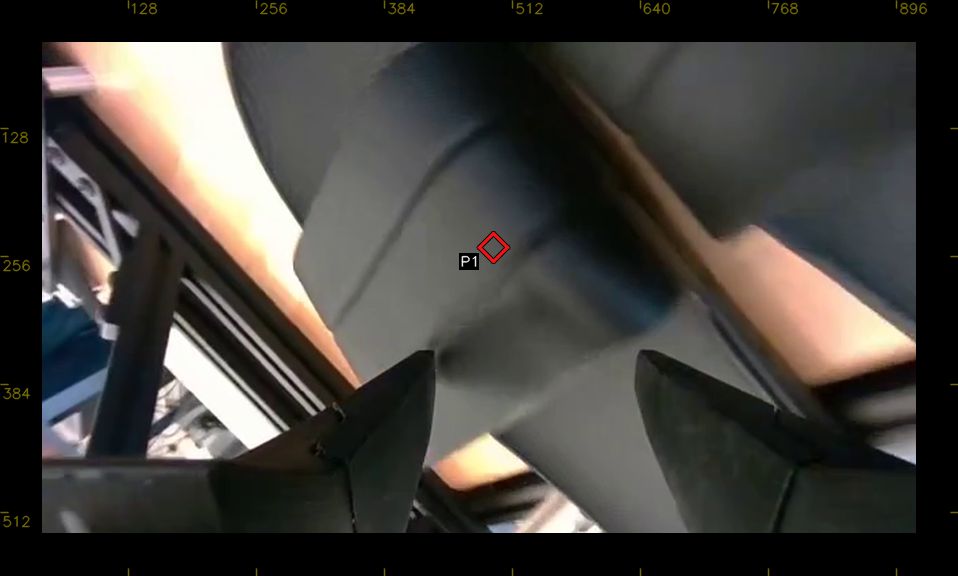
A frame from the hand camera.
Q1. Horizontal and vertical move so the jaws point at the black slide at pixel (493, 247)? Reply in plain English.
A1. Needs 0.8 centimetres to the left and 3.1 centimetres up to point at the black slide at pixel (493, 247).

